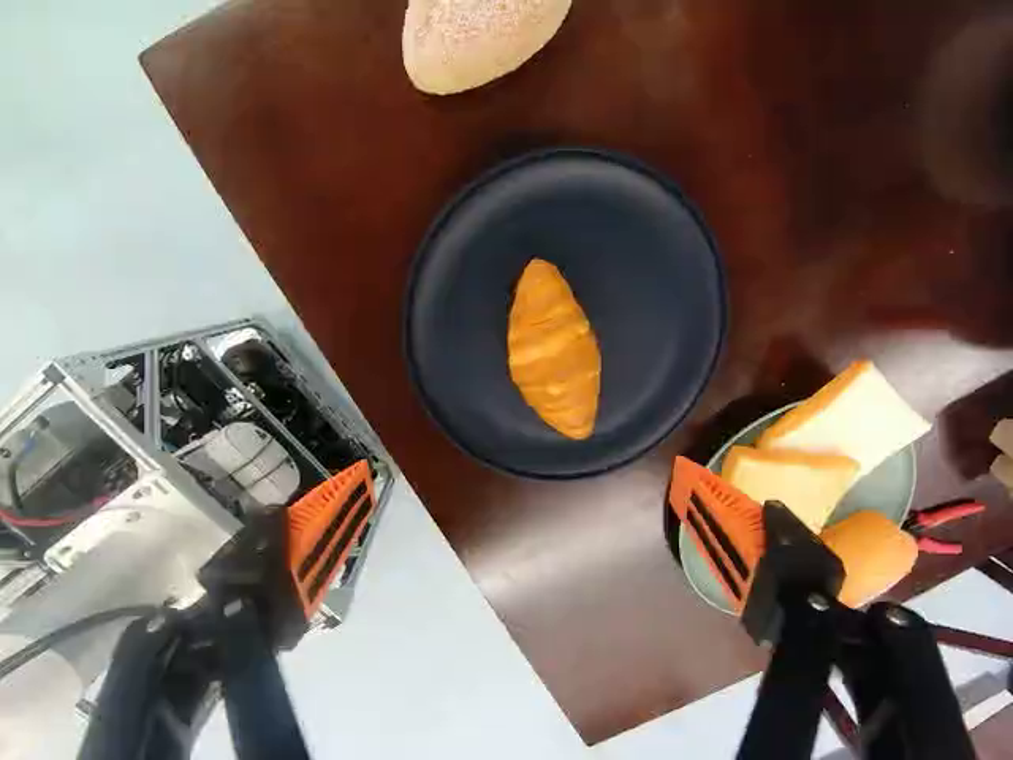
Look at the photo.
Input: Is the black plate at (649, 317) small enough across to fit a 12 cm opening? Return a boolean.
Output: False
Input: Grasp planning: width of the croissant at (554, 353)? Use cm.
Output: 6.6 cm.
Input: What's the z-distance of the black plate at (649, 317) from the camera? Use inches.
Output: 12.2 in.
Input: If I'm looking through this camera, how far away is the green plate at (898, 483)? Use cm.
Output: 37.9 cm.
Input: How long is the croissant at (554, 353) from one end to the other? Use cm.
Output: 12.0 cm.
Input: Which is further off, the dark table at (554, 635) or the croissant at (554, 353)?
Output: The dark table.
